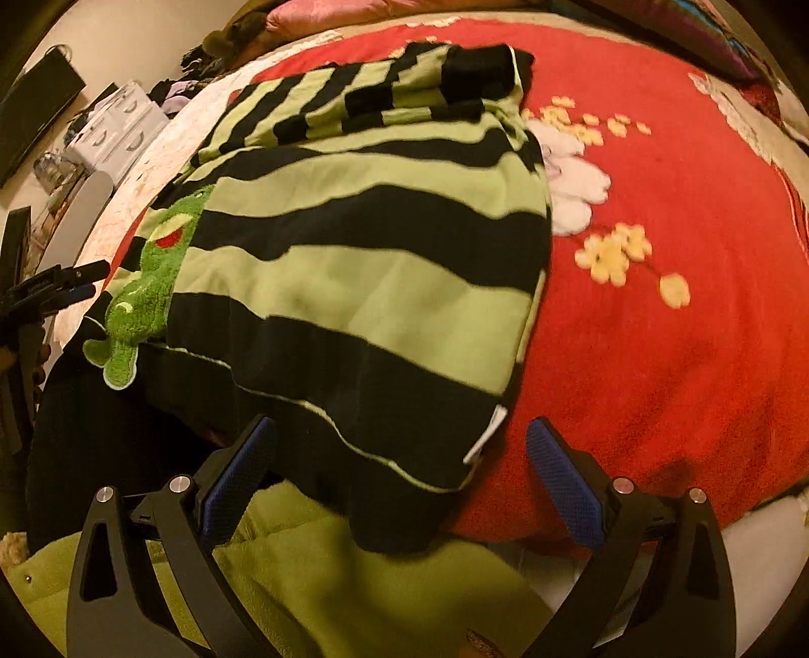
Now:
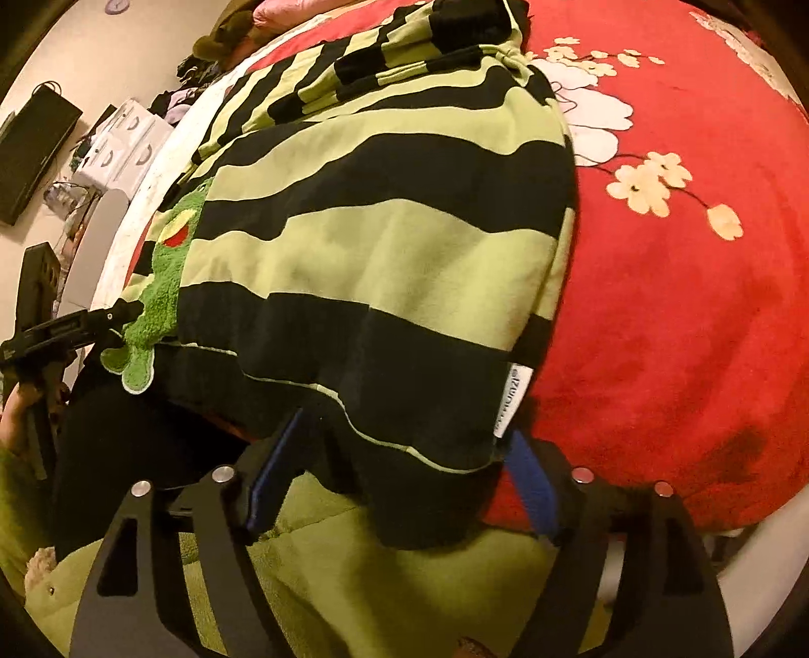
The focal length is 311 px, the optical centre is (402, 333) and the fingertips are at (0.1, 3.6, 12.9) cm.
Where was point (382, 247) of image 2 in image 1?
[380, 290]
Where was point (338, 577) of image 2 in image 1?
[312, 578]
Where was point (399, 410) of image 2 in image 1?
[390, 433]
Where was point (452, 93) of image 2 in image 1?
[451, 147]
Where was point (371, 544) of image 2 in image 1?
[345, 549]
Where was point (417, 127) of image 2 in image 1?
[418, 182]
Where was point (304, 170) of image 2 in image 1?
[307, 200]
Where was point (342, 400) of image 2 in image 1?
[331, 418]
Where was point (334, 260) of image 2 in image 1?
[335, 294]
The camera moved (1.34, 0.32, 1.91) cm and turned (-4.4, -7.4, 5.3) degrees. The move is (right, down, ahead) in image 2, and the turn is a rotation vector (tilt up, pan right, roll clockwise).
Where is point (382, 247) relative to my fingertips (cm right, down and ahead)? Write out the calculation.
Match in image 1: (380, 290)
Lens distortion: small
With the camera's turn undone = (380, 290) rotated by (4.4, 7.4, -5.3) degrees = (415, 266)
Shift in x = 415 - 382 = 33 px
Pixels from centre = 415 - 402 = 13 px
Depth = (focal length · move right - pixels from centre · move ahead) / shift = (311 · 1.34 - 13 · 1.91) / 33 = (416.74 - 24.83) / 33 = 391.91 / 33 = 11.9 cm
Right of the camera = (x - centre x) · depth / focal length = (382 - 402) · 11.9 / 311 = -0.8 cm
Down from the camera = (y - centre y) · depth / focal length = (247 - 333) · 11.9 / 311 = -3.3 cm
From the fingertips = (right, down, depth) - fingertips = (-0.8, -3.3, 11.9) - (0.1, 3.6, 12.9) = (-0.9, -6.9, -1.0) cm
Would the fingertips close on that exact spot? no
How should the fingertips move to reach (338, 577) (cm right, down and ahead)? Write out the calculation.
Match in image 1: (312, 578)
Lens distortion: large, but it has little effect on this depth
With the camera's turn undone = (312, 578) rotated by (4.4, 7.4, -5.3) degrees = (378, 541)
Shift in x = 378 - 338 = 40 px
Pixels from centre = 378 - 402 = -24 px
Depth = (focal length · move right - pixels from centre · move ahead) / shift = (311 · 1.34 - (-24) · 1.91) / 40 = (416.74 - (-45.84)) / 40 = 462.58 / 40 = 11.6 cm
Right of the camera ≈ -3.2 cm
Down from the camera ≈ 12.1 cm
From the fingertips = (right, down, depth) - fingertips = (-3.2, 12.1, 11.6) - (0.1, 3.6, 12.9) = (-3.3, 8.5, -1.3) cm
Would the fingertips close on that exact spot? no
